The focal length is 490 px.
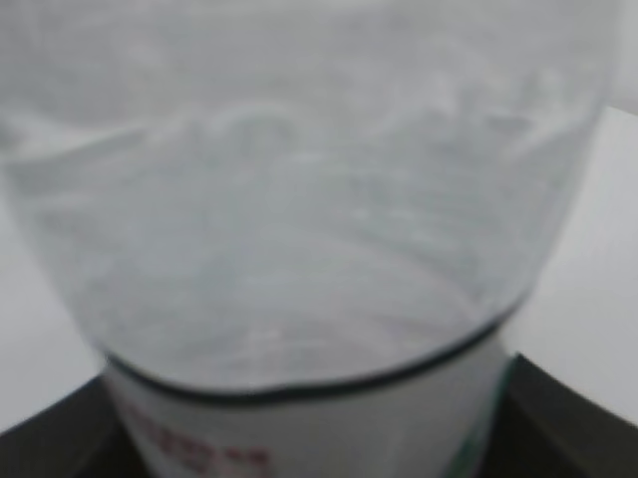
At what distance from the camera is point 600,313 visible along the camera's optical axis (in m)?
0.20

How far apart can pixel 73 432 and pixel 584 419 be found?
0.07m

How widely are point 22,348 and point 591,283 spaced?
25.2 centimetres

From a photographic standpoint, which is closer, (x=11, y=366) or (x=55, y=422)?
(x=55, y=422)

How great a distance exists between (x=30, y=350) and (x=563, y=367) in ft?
0.72

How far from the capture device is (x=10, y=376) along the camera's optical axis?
202 millimetres

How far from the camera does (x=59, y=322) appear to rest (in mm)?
226

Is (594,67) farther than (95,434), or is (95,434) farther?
(594,67)

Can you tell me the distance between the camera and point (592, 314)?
20.5 cm

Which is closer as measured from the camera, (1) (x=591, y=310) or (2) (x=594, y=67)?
(1) (x=591, y=310)

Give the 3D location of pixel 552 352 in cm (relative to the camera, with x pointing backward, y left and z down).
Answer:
(-19.1, -9.0, 5.1)

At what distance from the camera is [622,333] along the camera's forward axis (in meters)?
0.20

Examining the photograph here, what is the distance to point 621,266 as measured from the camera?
0.743 feet

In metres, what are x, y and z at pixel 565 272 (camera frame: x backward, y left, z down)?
(-0.226, -0.112, 0.023)

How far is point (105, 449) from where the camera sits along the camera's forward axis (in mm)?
66

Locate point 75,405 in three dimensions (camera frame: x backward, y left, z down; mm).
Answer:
(-73, 36, 27)

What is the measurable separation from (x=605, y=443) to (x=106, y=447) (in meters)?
0.07

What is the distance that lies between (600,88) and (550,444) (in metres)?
0.36

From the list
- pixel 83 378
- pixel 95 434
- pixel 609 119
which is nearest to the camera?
pixel 95 434

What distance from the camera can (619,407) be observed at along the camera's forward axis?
0.17 meters

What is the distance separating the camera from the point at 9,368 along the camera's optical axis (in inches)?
8.10

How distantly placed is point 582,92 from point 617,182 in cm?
10.3

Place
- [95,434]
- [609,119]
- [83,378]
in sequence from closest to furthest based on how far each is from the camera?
[95,434] → [83,378] → [609,119]
